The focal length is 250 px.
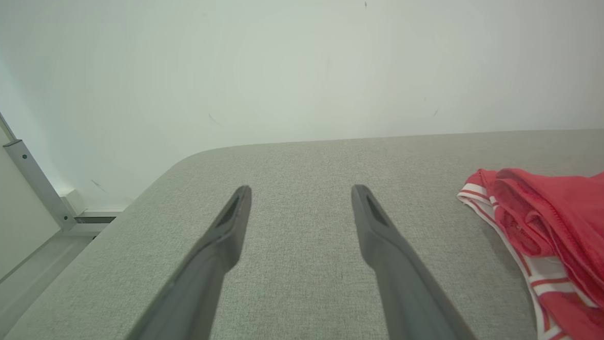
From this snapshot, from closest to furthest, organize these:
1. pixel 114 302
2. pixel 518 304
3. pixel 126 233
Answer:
1. pixel 518 304
2. pixel 114 302
3. pixel 126 233

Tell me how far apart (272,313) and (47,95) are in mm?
961

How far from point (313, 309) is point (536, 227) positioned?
7.81 inches

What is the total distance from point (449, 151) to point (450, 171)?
0.07 m

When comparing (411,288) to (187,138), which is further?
(187,138)

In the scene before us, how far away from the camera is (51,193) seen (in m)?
0.73

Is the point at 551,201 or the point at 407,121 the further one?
the point at 407,121

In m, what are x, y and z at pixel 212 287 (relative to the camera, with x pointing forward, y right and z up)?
(0.070, -0.026, -0.035)

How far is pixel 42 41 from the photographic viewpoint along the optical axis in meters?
0.65

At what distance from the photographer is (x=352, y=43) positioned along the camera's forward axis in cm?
60.5

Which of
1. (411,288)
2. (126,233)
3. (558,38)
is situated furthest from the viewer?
(558,38)

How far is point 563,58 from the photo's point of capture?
57.8cm

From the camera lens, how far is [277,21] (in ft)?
1.96

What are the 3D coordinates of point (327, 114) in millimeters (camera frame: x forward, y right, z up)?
(683, 68, 148)

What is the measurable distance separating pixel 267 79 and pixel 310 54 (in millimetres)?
124

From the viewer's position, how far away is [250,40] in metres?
0.62

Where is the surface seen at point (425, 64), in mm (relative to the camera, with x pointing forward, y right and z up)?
(613, 298, 253)

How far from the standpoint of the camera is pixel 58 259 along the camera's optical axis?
0.76 m

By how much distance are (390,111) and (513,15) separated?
32.6cm

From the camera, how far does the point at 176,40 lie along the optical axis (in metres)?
0.63

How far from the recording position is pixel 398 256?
0.07 meters

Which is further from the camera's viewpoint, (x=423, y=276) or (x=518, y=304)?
(x=518, y=304)

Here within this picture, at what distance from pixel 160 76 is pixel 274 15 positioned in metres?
0.34
